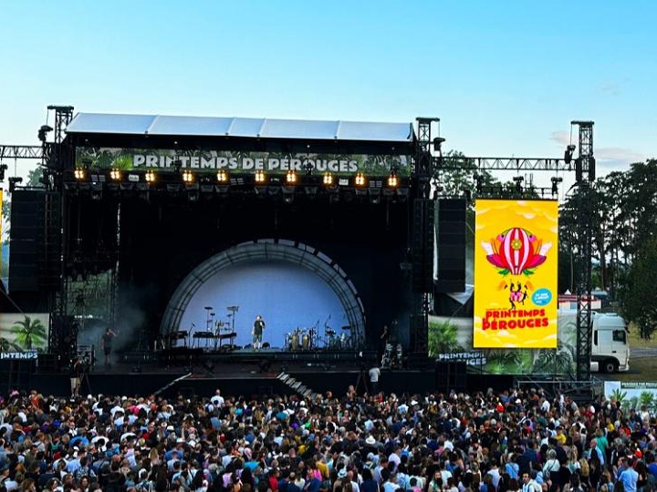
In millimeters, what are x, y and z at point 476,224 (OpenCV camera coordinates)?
(5083, -735, 29624)

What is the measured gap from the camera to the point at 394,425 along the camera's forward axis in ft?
56.7

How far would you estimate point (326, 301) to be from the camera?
34.5m

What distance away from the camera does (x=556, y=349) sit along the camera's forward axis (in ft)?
97.6

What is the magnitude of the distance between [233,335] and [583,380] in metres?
13.1

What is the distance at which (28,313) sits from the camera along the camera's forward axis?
96.2 feet

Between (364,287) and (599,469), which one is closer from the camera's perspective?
(599,469)

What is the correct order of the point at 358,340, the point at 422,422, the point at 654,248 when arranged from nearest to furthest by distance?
the point at 422,422, the point at 358,340, the point at 654,248

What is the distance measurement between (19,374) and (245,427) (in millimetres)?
14031

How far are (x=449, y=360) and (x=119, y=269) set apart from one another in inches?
525

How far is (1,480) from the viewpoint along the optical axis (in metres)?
11.4

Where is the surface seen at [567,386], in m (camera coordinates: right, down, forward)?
(7.83, 4.63, 28.41)

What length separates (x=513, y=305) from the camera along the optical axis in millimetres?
29665

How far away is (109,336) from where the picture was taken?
103ft

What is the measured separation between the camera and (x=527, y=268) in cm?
2971

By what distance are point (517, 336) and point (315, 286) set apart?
8.71m

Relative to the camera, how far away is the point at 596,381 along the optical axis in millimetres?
28527

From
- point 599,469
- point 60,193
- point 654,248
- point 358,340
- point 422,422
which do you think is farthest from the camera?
point 654,248

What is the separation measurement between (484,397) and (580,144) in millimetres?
10395

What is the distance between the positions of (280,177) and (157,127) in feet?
14.9

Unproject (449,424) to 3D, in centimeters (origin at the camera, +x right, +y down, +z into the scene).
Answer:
(235, 347, 1679)

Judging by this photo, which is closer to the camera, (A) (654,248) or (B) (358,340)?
(B) (358,340)

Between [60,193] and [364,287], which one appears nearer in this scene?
[60,193]
